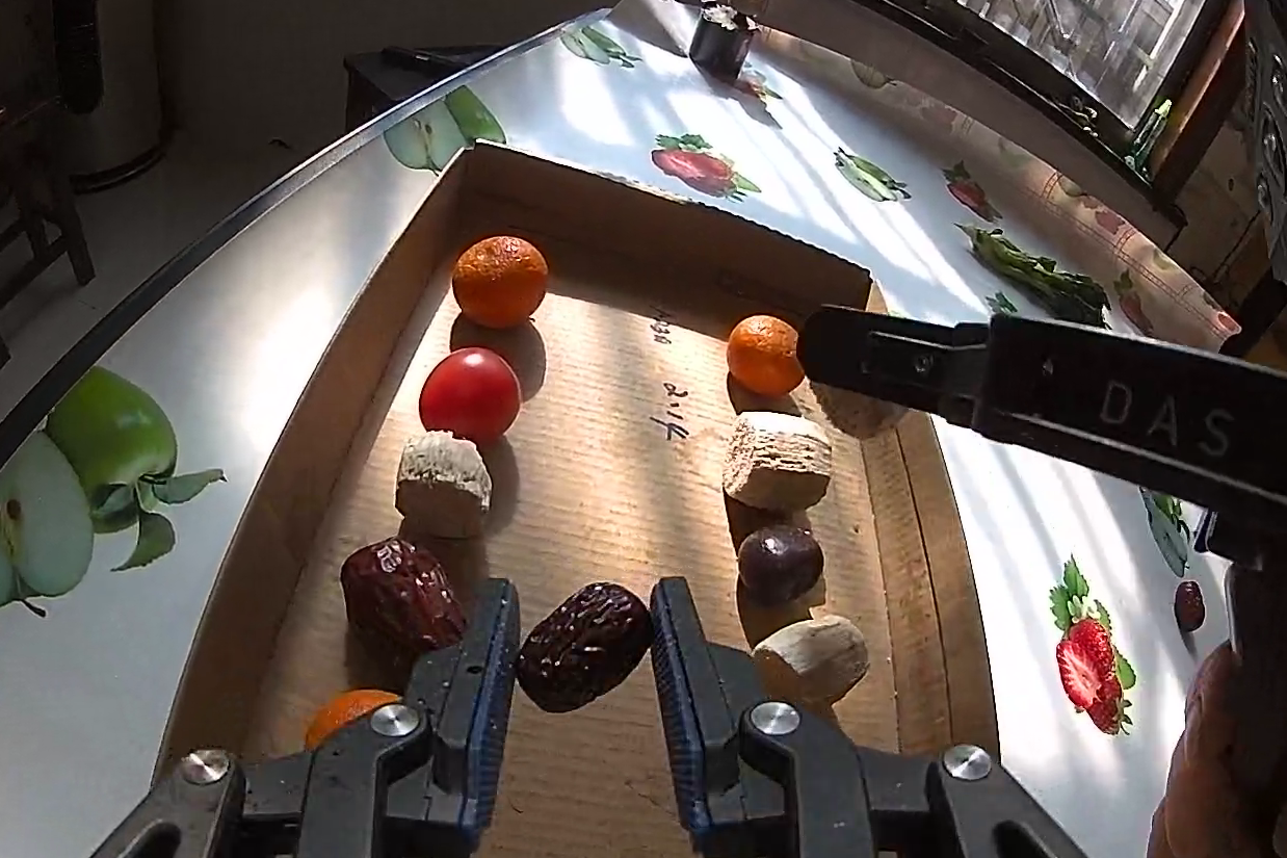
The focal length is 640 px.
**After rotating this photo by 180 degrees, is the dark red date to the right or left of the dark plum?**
Right.

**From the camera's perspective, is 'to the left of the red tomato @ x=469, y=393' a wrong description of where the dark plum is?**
Yes.

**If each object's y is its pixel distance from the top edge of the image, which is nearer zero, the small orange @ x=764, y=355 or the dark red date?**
The small orange.

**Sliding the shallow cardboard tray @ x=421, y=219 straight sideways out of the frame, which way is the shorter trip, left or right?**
Left.

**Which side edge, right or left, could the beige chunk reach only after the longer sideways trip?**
Right.

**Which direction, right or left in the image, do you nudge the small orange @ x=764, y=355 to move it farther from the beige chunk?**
Right.

